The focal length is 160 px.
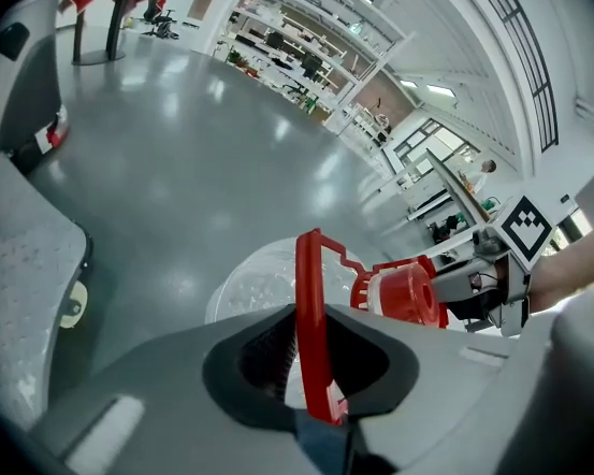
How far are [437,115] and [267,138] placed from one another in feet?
23.039

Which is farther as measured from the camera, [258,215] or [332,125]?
[332,125]

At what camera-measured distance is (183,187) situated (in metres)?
0.580

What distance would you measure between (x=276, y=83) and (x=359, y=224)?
104.42 inches

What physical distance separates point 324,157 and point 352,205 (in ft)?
1.852

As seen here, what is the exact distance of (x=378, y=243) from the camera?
48.07 inches

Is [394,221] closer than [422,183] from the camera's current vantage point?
Yes

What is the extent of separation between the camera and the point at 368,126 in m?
4.929

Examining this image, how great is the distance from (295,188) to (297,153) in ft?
1.364

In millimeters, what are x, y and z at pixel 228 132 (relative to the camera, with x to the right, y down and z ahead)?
(-437, -641, 858)

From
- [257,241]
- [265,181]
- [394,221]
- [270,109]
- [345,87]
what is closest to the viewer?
[257,241]

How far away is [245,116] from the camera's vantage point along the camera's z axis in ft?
3.401

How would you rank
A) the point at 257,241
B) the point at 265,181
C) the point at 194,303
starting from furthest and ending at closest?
the point at 265,181 > the point at 257,241 > the point at 194,303

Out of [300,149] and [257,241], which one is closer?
[257,241]

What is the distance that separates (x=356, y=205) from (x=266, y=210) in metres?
0.839

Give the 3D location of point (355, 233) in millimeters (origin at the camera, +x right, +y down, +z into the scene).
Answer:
(405, -24, 1089)

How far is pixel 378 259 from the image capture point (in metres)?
1.115

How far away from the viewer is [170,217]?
510 mm

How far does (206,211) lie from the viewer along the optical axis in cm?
60.2

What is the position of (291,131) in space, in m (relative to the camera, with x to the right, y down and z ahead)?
(-0.061, -0.964, 1.310)

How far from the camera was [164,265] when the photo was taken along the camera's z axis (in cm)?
44.7

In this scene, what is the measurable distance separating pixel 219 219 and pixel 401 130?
318.78 inches

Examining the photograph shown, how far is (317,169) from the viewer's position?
1.227m
